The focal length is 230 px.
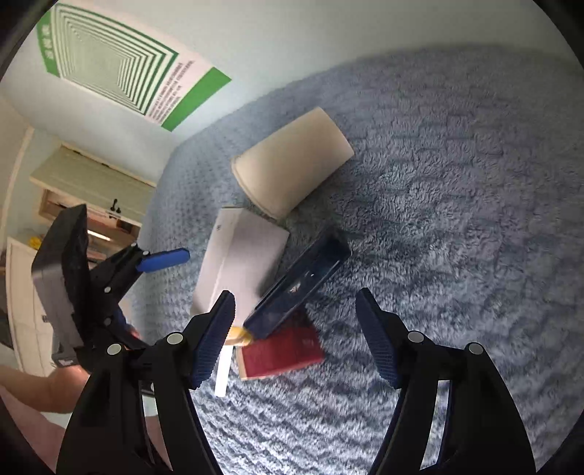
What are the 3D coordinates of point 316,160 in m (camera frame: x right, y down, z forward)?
(0.017, -0.061, 0.169)

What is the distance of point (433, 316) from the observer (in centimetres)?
11.3

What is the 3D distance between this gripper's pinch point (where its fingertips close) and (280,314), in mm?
25

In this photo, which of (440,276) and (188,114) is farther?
(188,114)

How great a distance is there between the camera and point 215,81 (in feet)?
1.219

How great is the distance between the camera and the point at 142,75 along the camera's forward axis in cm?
35.3

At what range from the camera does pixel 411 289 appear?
128 mm

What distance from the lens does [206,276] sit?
0.573 ft

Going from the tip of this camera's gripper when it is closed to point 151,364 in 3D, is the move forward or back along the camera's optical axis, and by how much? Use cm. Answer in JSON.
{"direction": "back", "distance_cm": 6.8}

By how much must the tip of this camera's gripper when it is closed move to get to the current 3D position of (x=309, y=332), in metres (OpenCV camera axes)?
(0.010, 0.033, 0.027)

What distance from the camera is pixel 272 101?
1.129ft

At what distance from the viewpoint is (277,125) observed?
0.298 m

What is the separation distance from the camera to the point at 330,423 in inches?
4.99

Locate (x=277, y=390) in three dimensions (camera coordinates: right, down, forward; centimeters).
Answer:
(-1.6, 13.6, 16.8)

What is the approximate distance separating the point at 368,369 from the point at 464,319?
0.071m

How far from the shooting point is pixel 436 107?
0.144 m

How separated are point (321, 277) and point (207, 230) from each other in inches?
10.19

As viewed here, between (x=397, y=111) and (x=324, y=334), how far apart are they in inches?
8.14

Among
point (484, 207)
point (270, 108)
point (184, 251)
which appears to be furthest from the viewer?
point (270, 108)

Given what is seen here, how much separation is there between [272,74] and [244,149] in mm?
154

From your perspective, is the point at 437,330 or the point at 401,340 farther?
the point at 437,330

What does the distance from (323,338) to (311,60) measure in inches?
14.43

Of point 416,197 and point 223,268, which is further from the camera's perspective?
point 223,268

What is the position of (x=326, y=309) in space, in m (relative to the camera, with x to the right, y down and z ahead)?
(0.024, 0.055, 0.165)

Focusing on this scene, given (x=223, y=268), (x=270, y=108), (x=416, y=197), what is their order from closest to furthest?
(x=416, y=197)
(x=223, y=268)
(x=270, y=108)

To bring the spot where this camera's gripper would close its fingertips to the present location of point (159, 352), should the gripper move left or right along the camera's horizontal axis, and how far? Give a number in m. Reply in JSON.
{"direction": "left", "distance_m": 0.051}

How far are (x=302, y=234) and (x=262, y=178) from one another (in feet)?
0.207
